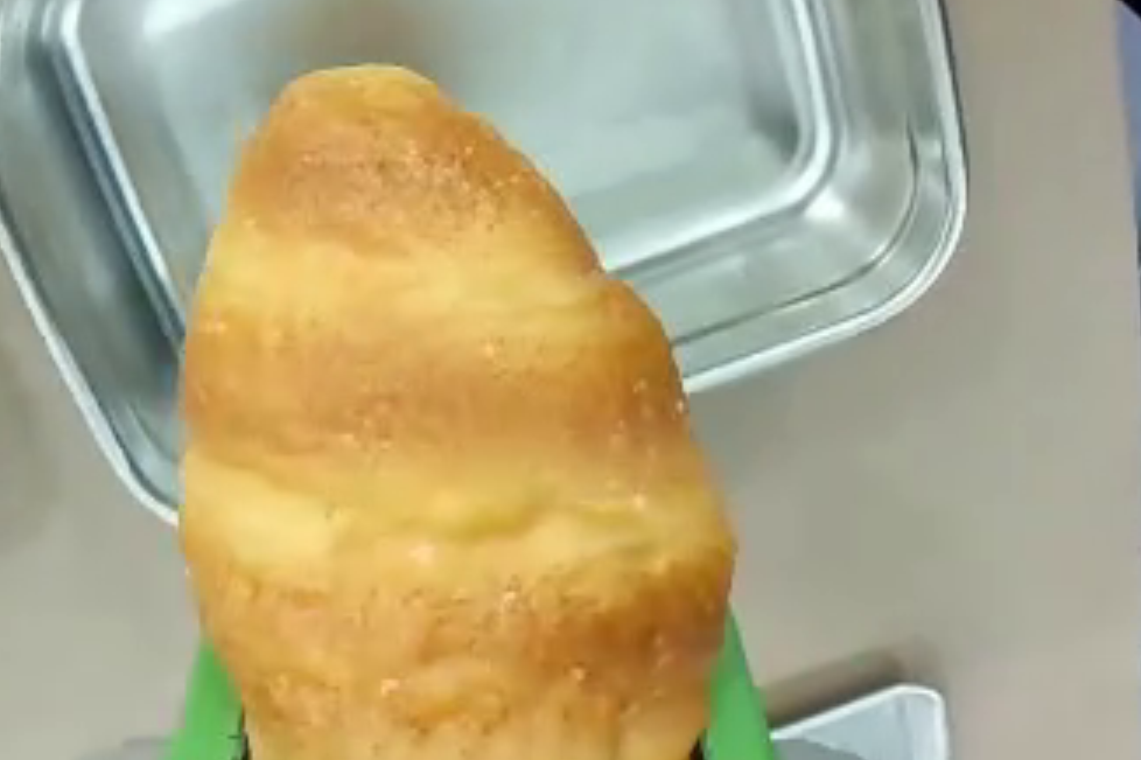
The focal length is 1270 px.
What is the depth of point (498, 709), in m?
0.102
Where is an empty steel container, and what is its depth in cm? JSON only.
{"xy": [747, 1], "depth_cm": 28.0}
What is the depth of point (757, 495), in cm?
33.6
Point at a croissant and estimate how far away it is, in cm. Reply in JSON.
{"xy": [435, 422], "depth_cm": 10.3}
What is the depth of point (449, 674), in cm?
10.2
